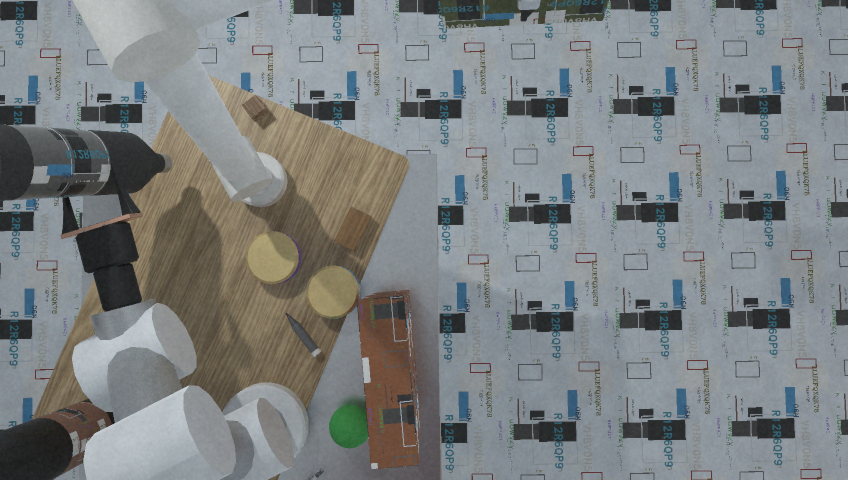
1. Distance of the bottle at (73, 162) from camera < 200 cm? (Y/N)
Y
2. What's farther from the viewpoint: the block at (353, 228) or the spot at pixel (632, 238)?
the spot at pixel (632, 238)
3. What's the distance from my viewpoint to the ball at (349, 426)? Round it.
101 cm
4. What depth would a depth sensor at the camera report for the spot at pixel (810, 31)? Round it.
177 cm
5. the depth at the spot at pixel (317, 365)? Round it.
108 cm
